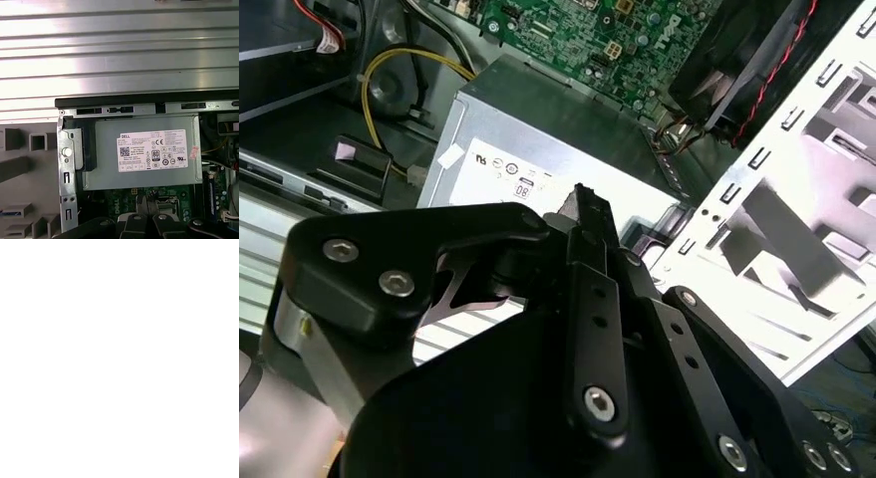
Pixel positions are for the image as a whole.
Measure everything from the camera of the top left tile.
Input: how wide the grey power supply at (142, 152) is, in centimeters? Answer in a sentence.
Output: The true width of the grey power supply at (142, 152) is 10.4cm.
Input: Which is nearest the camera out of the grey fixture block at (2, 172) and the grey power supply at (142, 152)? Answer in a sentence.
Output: Weighing the grey fixture block at (2, 172) against the grey power supply at (142, 152) for camera distance, the nearer is the grey power supply.
